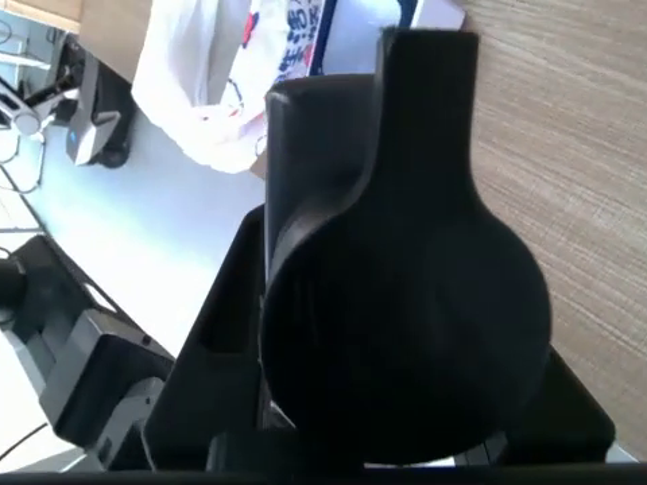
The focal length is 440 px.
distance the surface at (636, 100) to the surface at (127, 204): 7.0 ft
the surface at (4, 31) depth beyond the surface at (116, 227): 1.2 ft
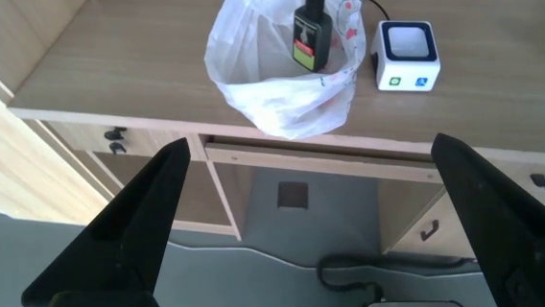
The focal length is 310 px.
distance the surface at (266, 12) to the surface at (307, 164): 1.0 ft
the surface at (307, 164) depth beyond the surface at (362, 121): 0.3 ft
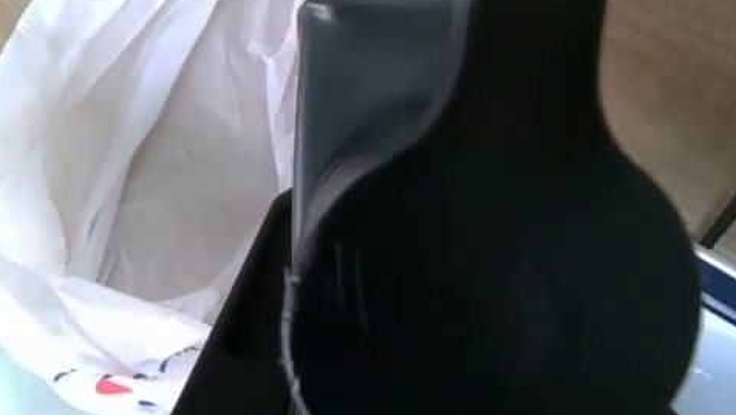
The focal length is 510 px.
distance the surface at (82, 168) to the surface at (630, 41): 1.0 ft
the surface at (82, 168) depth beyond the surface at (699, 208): 0.3 ft
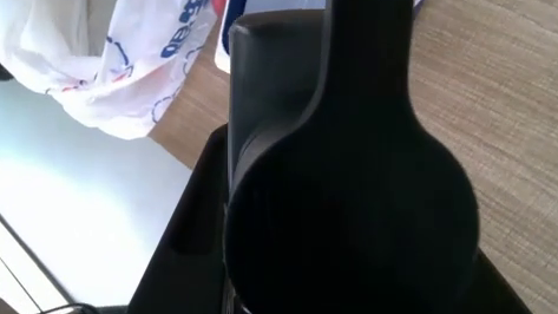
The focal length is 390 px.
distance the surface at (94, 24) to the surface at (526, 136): 1.2 ft
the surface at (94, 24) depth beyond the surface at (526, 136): 0.5 ft
